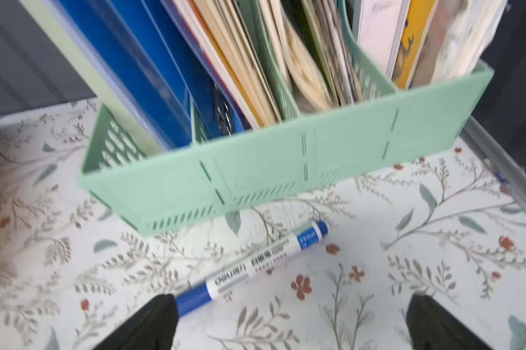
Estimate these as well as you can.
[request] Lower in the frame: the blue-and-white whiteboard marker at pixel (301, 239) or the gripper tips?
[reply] The gripper tips
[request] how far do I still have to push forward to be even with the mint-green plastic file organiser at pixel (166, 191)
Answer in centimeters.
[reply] 11.1 cm
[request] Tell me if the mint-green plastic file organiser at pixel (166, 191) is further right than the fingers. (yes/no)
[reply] No
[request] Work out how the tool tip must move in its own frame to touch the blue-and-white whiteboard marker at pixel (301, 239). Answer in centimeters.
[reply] Right 0.5 cm, down 6.1 cm and forward 10.4 cm
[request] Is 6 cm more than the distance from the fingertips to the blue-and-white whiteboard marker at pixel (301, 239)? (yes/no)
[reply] No
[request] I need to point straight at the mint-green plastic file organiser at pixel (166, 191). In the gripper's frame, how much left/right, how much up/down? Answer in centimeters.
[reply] Left 10.7 cm and down 2.1 cm
